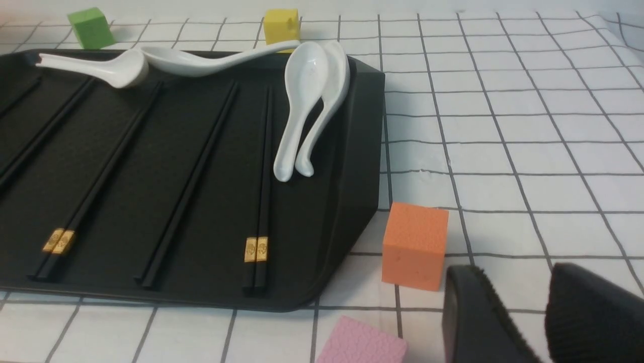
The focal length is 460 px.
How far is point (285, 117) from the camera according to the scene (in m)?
0.43

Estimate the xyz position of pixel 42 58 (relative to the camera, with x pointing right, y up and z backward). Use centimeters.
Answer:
(-31.4, 14.2, -49.7)

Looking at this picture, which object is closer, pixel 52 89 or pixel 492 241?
pixel 492 241

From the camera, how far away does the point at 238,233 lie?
32.0 centimetres

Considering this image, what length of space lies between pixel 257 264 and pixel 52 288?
126mm

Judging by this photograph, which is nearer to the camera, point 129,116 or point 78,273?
point 78,273

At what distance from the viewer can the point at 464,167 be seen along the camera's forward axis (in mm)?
364

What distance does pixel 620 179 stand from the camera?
34.1 centimetres

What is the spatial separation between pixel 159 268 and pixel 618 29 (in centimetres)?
54.7

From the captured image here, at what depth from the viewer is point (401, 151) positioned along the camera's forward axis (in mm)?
384

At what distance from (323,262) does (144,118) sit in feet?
0.82

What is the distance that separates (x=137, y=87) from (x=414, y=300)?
360mm

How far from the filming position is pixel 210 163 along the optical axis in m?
0.38

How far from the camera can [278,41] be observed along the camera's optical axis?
50.7 centimetres

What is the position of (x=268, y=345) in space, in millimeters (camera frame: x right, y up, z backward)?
(-36, -88, -261)

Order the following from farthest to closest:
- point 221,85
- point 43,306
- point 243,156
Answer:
point 221,85 > point 243,156 > point 43,306

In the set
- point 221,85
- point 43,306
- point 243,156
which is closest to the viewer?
point 43,306

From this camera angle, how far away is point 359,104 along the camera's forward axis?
0.38 meters

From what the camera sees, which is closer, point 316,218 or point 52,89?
point 316,218

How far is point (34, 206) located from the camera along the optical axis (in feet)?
1.14

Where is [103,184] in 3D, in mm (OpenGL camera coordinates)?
(-180, 4, -362)

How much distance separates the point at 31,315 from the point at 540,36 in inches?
21.51

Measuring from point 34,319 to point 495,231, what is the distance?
11.89 inches
